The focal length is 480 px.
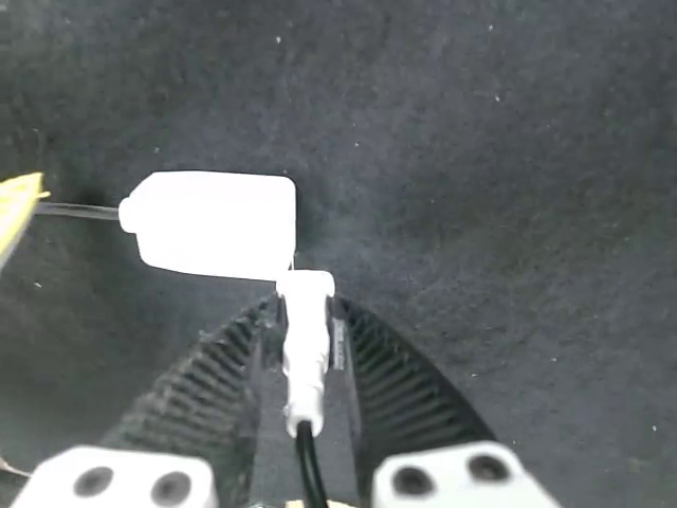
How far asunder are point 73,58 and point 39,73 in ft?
0.04

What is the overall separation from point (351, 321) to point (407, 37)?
0.08 meters

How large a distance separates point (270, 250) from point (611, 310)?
0.408 ft

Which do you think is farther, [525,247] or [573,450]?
[573,450]

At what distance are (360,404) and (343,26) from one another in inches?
3.87

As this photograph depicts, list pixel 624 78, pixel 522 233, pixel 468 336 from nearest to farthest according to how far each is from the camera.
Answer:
pixel 624 78 < pixel 522 233 < pixel 468 336

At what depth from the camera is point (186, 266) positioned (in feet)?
0.51

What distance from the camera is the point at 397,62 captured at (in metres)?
0.14

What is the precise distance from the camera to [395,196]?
0.16 m

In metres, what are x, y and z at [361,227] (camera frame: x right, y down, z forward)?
(0.010, -0.007, 0.163)

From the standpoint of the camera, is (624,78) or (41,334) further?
(41,334)

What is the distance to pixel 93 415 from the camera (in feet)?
0.72

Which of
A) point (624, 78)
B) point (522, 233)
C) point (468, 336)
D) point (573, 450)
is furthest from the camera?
point (573, 450)

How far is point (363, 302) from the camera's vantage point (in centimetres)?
17.8

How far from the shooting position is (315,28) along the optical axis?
0.13 meters

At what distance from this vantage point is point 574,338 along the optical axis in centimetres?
18.1

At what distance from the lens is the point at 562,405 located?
19.8 centimetres

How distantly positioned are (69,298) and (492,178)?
0.16 meters

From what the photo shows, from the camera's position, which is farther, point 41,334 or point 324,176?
point 41,334

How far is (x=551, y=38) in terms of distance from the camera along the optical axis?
130 mm

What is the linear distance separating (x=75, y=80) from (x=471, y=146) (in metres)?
0.12

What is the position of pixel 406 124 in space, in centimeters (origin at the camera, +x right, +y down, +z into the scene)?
(2.2, -3.7, 14.4)

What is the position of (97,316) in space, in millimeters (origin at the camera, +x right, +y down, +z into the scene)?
(-92, 28, 190)
